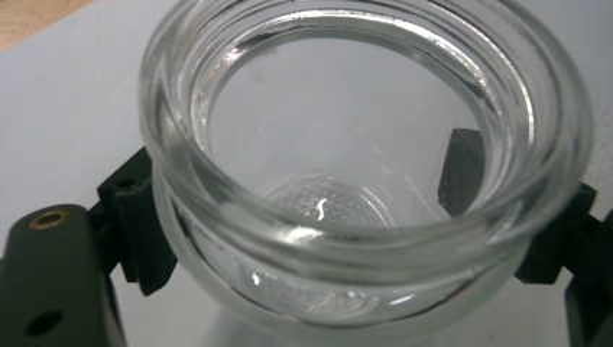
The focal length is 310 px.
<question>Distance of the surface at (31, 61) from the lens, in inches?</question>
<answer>Around 8.4 in.</answer>
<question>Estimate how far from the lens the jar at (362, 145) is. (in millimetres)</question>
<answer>Around 180 mm.</answer>
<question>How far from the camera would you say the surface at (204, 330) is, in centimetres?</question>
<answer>Around 13.3 cm.</answer>
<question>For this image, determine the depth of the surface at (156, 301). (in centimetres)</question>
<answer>Around 13.9 cm.</answer>
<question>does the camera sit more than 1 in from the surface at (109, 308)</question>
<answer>Yes.</answer>
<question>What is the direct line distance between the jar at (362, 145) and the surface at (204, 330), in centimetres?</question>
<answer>Around 12.2 cm.</answer>
